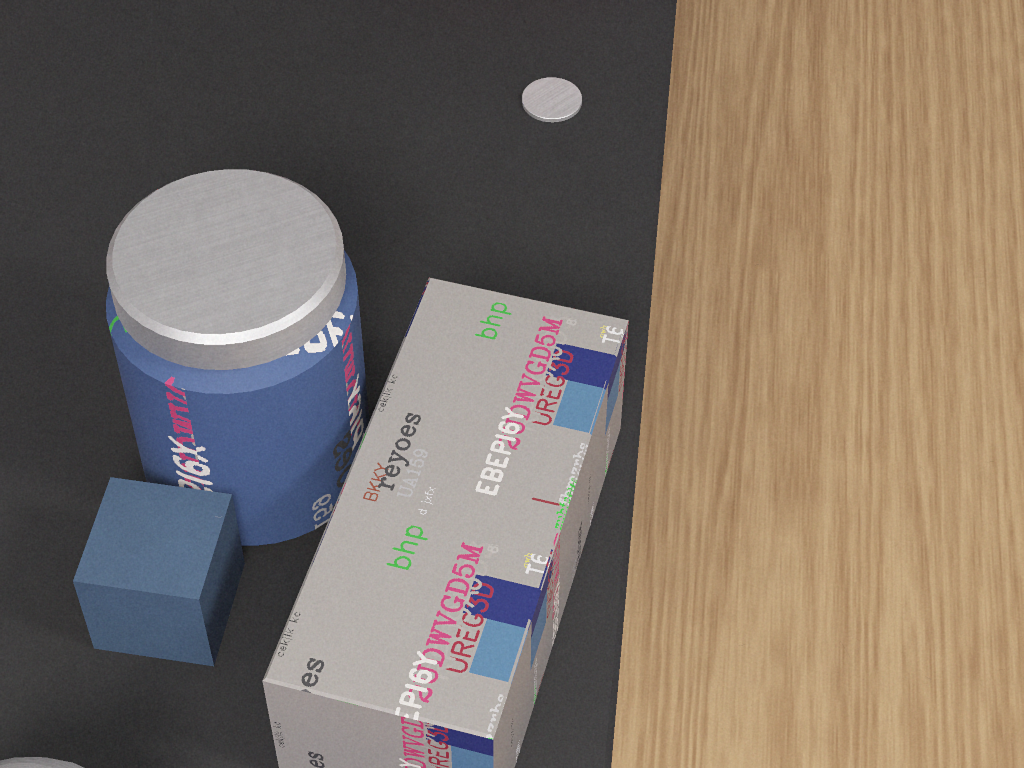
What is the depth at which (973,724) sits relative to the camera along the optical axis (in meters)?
1.39

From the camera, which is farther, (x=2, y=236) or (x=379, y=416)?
(x=2, y=236)

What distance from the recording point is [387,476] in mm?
567

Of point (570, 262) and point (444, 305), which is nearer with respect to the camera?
point (444, 305)

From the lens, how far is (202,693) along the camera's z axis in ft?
1.92

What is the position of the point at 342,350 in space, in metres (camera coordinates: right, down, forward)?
(-0.049, -0.010, 0.569)

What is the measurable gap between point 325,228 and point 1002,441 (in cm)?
107.3

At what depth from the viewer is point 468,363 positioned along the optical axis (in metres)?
0.59

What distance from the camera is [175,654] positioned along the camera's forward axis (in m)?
0.59

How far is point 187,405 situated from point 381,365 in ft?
0.38

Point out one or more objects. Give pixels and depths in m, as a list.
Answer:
- box (452,539): 0.553 m
- cube (160,571): 0.569 m

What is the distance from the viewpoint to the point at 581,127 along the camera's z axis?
2.413 feet

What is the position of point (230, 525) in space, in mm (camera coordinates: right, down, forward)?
(-84, 42, 589)

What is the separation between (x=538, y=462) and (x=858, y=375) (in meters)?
1.05

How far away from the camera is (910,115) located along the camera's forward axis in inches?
69.60

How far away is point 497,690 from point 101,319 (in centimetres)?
23.0

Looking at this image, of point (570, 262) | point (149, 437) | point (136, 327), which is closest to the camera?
point (136, 327)

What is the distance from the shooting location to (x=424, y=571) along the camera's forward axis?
0.55 m
